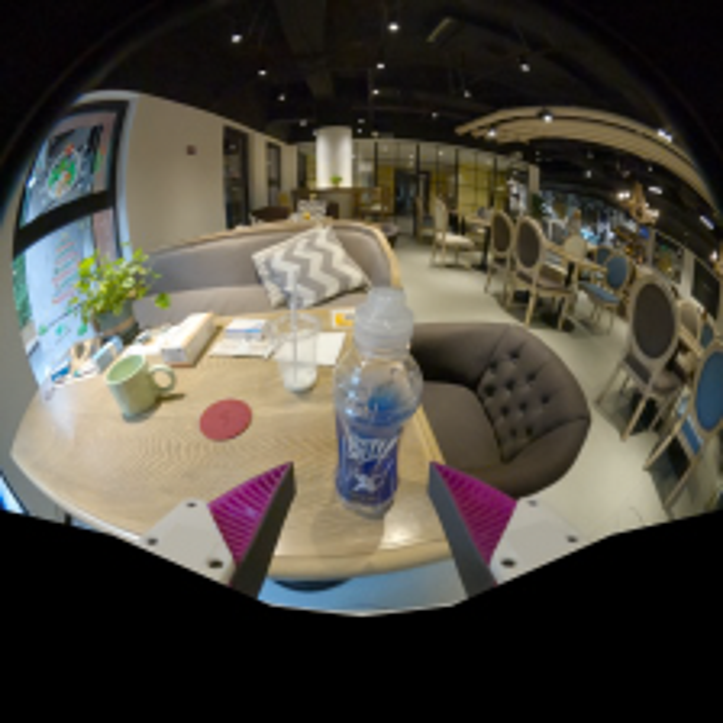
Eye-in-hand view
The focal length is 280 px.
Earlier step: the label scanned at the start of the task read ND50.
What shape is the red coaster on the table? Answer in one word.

Round

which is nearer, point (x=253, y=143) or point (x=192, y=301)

point (x=192, y=301)

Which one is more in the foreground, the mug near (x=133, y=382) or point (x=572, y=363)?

the mug near (x=133, y=382)

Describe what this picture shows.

A gripper with two magenta-padded fingers faces a wooden table holding several items, in a café-like room with a sofa, armchair and many chairs.

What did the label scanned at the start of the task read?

The scanned label read ND50.

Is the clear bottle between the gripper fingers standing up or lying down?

The bottle is standing upright.

